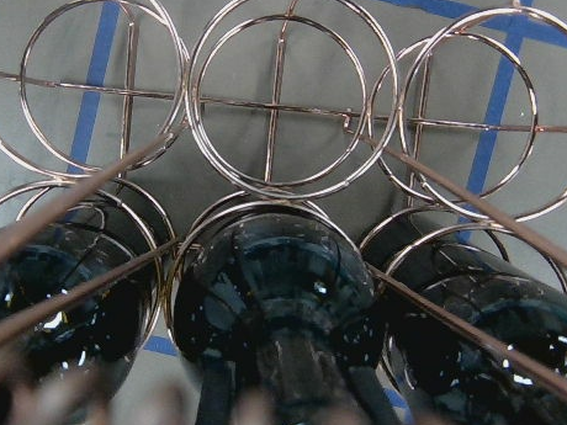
Q: Camera distance of the surface at (408, 346)?
A: It's roughly 8.8 in from the lens.
Q: how far away is the surface at (513, 350) from the camera in this shot
A: Around 7.4 in.
Q: Which would the camera see as farther away: the surface at (330, 357) or the surface at (432, 56)?
A: The surface at (432, 56) sits farther back.
Q: depth of the surface at (552, 189)
A: Depth: 14.1 in.
Q: Are the camera and the surface at (353, 155) separated by more than 10 in? Yes or no?
A: yes
Q: If I drew a straight line from the surface at (513, 350) to the surface at (408, 346), how long would it be?
A: It's about 1.7 in.
Q: Estimate the camera's range to the surface at (186, 168).
A: Maybe 13.5 in.
